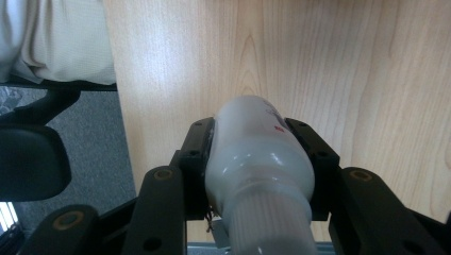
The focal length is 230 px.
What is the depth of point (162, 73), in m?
0.22
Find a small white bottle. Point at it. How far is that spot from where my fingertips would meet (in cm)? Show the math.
Where the fingertips would meet: at (243, 140), depth ≈ 11.2 cm
Small white bottle: at (261, 177), depth ≈ 6.4 cm
Forward = object depth − fingertip depth = 6.4 − 11.2 = -4.8 cm
Right of the fingertips ≈ 0.1 cm
Down from the fingertips ≈ 0.7 cm
Total distance = √(forward² + right² + down²) = √((-4.8)² + 0.1² + 0.7²) = 4.9 cm
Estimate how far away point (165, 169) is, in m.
0.07
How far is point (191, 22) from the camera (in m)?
0.20
